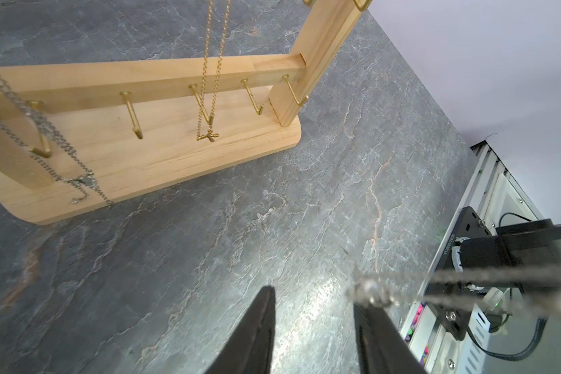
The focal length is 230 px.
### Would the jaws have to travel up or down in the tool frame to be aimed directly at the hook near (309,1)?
up

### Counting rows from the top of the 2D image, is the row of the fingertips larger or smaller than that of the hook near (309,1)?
larger

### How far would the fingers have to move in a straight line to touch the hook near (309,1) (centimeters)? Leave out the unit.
16.9

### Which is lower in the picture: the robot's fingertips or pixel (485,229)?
the robot's fingertips

